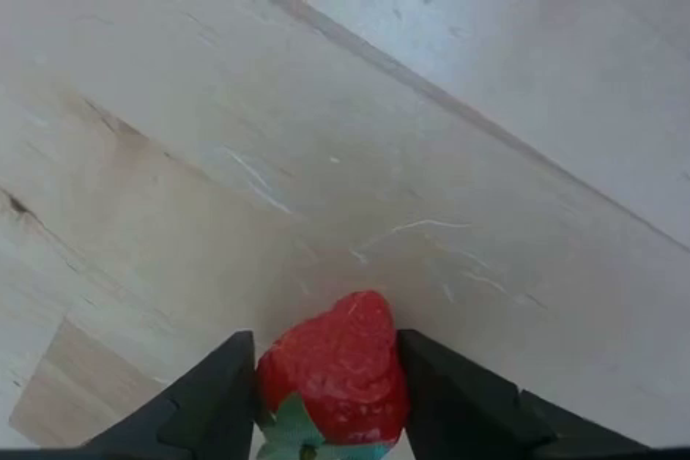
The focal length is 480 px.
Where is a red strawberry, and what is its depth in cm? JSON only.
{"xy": [334, 366], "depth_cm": 9.0}
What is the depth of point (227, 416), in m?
0.07
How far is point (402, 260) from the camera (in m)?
0.11
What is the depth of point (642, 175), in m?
0.10
